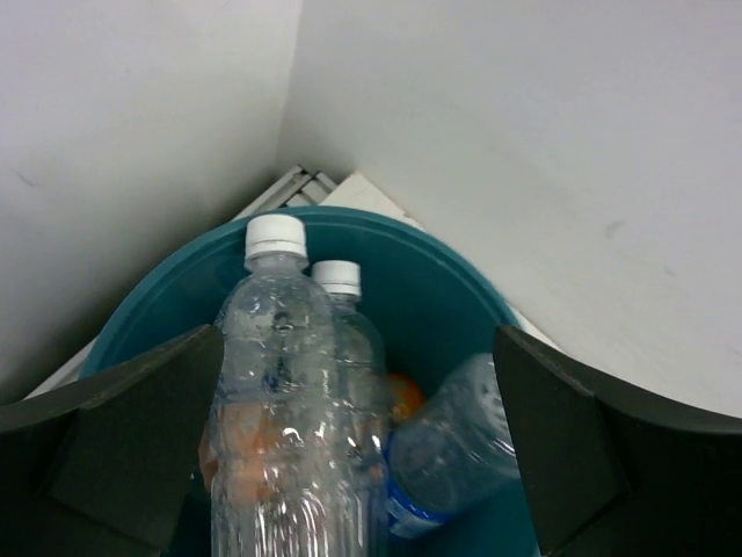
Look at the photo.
What's the forward offset of the orange bottle near [404, 397] from the fingertips along the tool axis?
Options: 7.6 cm | 4.7 cm
Answer:
7.6 cm
How far does the orange bottle near [404, 397] sit to either side of the jaws?
Options: right: 3.0 cm | left: 3.0 cm
Answer:
right: 3.0 cm
Is the gap between the fingertips and the blue-label bottle near [446, 458] smaller than 6 cm?
Options: Yes | No
Answer:
No
